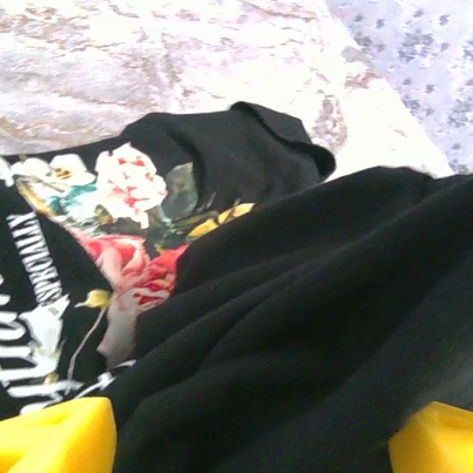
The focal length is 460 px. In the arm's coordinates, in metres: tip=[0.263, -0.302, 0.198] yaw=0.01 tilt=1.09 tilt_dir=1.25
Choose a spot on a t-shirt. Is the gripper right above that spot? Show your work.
T-shirt: at (13, 268)
Spot straight below the gripper: (251, 423)
Offset right in the picture ≈ -0.049 m
Offset up in the picture ≈ 0.084 m
Picture right, in the arm's axes = (cos(yaw), sin(yaw)) = (cos(0.01), sin(0.01)) = (1.000, 0.010)
Picture up, in the arm's axes = (-sin(yaw), cos(yaw)) = (-0.010, 1.000)
Move = offset right × picture right + offset up × picture up = -0.049 × (1.000, 0.010) + 0.084 × (-0.010, 1.000) = (-0.050, 0.084) m
Target = tip + move = (0.263, -0.302) + (-0.050, 0.084) = (0.213, -0.218) m
Distance to move = √((-0.050)² + 0.084²) = 0.098 m
Lined up (within 0.02 m)? 0.098 ≥ 0.02, so no
